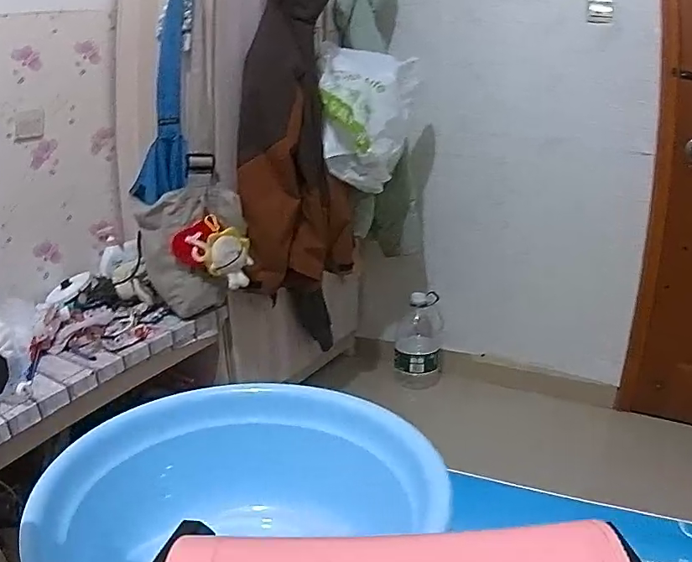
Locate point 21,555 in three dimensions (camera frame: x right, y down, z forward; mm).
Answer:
(-175, 130, 200)

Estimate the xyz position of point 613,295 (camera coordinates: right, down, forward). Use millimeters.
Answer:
(839, 19, 1471)

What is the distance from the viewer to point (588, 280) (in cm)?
150.3

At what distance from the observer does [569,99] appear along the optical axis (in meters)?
1.402

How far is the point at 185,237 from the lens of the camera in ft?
3.677

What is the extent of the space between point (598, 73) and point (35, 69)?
1564mm

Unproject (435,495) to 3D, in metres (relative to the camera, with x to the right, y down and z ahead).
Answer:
(0.048, 0.114, 0.255)

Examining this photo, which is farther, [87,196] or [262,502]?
[87,196]

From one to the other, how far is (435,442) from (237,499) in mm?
1128

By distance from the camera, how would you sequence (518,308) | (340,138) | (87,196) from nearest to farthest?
(340,138) → (87,196) → (518,308)

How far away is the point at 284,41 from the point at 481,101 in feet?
2.303

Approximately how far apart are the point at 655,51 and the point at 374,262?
121.4 cm

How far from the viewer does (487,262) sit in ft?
5.461

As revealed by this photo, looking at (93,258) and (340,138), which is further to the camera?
(93,258)

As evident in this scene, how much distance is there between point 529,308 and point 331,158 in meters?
0.850

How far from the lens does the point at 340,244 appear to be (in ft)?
4.459

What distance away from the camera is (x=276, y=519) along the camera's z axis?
0.357m

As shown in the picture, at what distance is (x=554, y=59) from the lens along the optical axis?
1.392 m

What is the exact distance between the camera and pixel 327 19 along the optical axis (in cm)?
132.6

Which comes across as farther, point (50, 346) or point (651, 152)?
point (651, 152)

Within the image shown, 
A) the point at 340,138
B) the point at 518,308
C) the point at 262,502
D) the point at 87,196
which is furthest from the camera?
the point at 518,308

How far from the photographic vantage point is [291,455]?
1.221 feet

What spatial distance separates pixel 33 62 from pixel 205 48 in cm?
48.9
